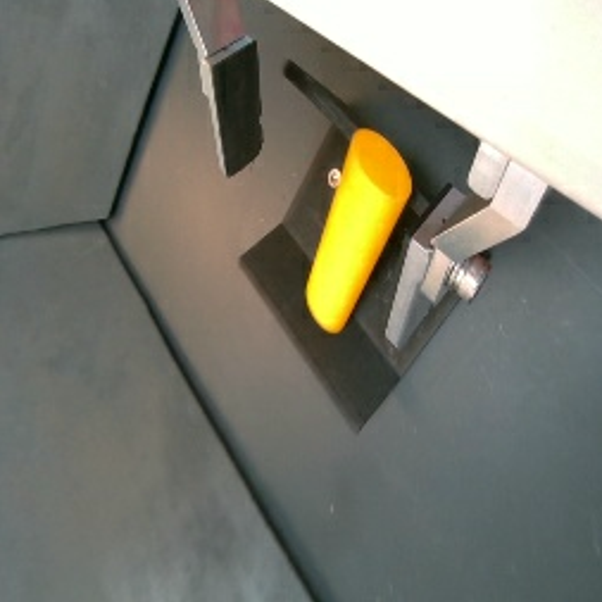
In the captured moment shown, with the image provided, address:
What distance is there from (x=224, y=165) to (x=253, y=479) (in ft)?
0.734

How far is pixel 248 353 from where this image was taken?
311 millimetres

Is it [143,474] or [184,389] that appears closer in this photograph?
[143,474]

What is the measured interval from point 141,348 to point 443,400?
0.267 meters

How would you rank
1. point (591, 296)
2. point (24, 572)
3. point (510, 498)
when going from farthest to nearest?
point (24, 572) > point (510, 498) > point (591, 296)

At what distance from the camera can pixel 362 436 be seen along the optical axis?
264 millimetres

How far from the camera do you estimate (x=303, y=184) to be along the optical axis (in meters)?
0.265

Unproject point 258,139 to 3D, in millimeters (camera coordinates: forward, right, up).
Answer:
(165, -19, 54)

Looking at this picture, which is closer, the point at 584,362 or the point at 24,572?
the point at 584,362

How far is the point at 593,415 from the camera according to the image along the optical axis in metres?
0.196

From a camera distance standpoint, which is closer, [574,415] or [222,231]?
[574,415]

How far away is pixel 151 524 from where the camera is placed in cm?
29.8

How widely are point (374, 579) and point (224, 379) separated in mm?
167

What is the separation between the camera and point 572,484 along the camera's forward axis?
0.667 feet

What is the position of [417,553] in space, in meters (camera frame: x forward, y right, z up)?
(0.250, 0.079, -0.128)

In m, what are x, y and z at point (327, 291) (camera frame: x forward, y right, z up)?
(0.222, 0.016, 0.004)

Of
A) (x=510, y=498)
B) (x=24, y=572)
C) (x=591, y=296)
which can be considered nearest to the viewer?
(x=591, y=296)

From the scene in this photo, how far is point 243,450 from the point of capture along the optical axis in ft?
1.057

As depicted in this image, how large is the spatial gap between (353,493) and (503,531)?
9.6 cm

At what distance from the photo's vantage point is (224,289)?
318 millimetres

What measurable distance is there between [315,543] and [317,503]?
0.086ft

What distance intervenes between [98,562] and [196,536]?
76 mm

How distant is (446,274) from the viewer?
10.6cm
